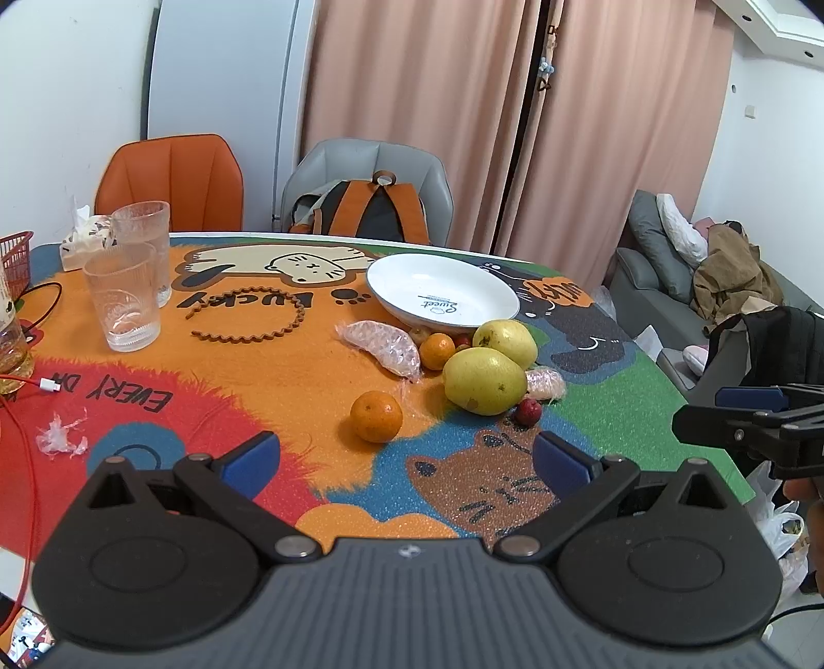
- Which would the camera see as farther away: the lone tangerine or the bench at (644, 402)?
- The bench.
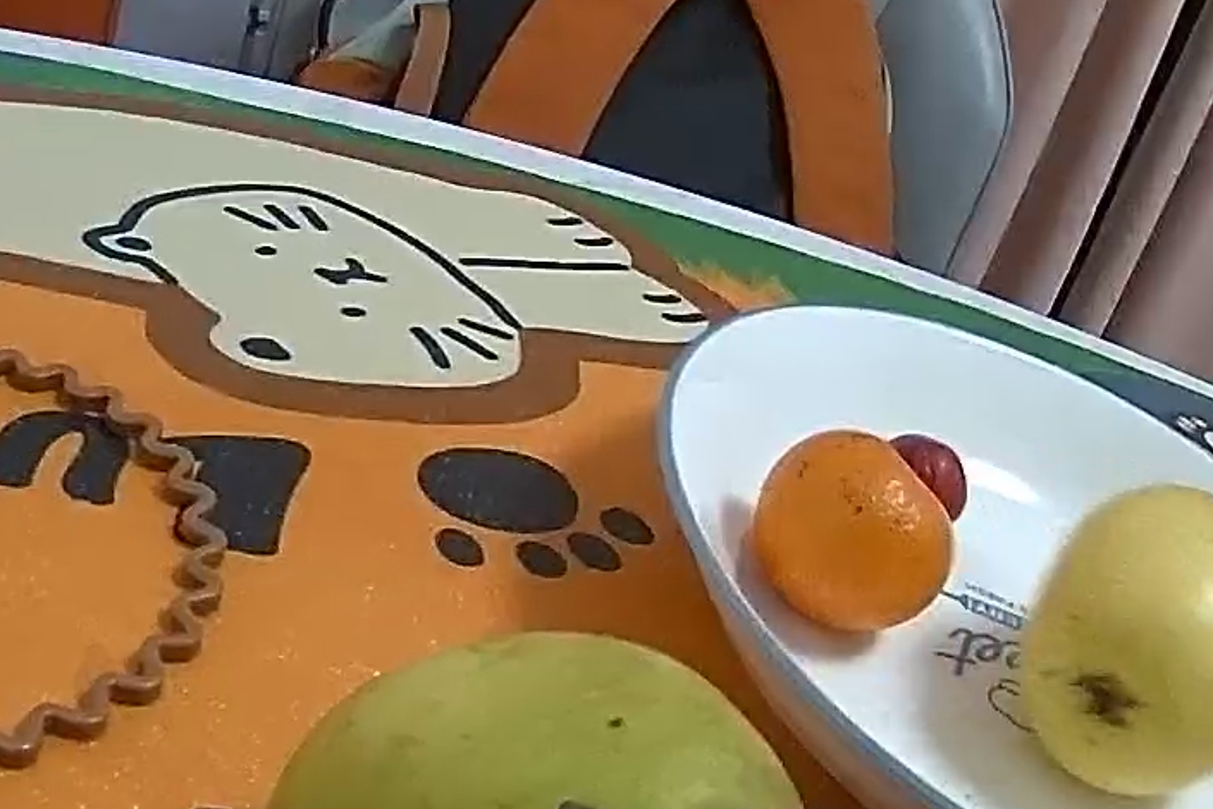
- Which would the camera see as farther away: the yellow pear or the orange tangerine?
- The orange tangerine.
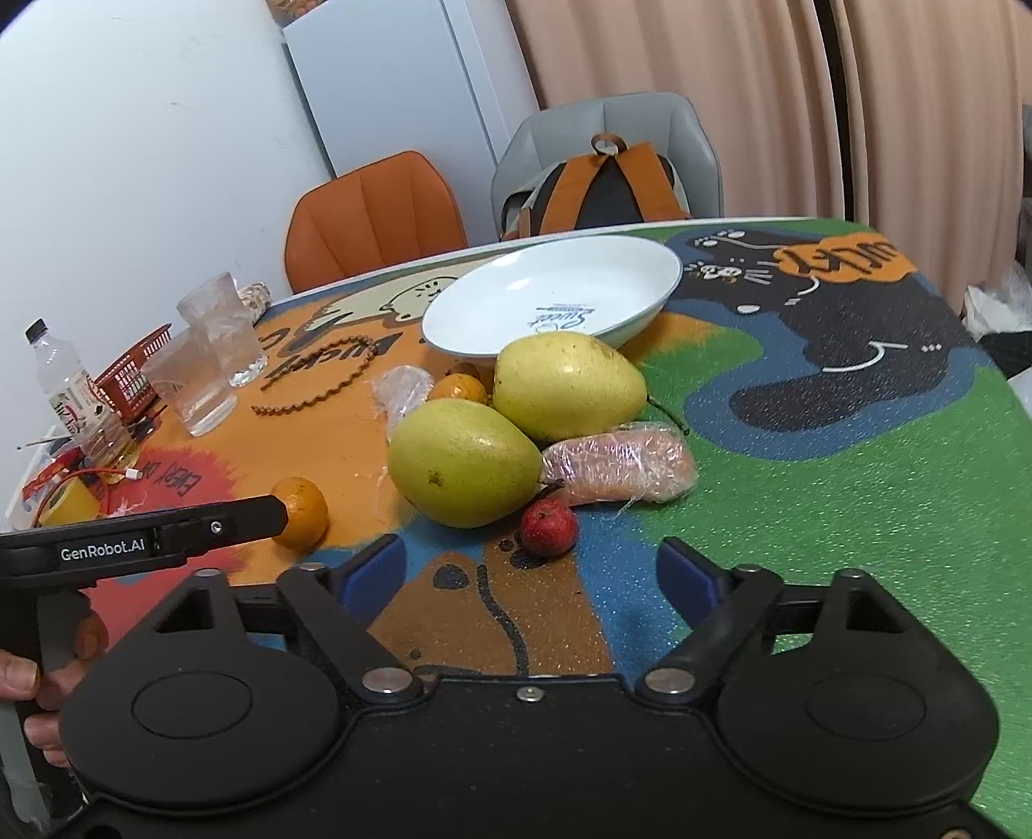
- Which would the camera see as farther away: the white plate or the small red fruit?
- The white plate.
